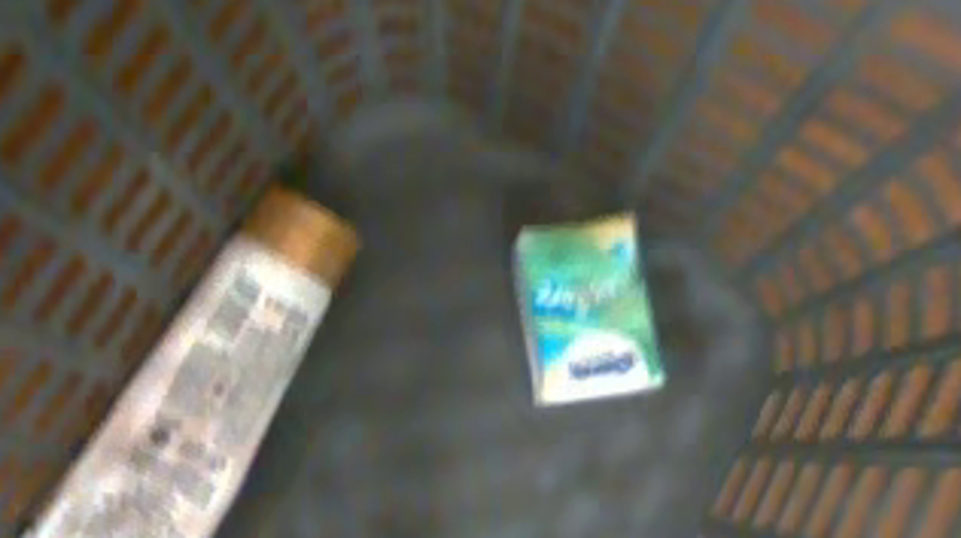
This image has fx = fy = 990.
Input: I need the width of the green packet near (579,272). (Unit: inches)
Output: Close to 2.0 in.
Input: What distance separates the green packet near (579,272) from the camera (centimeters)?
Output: The camera is 42.4 cm from the green packet near (579,272).
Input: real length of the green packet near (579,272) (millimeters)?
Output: 74 mm or so.
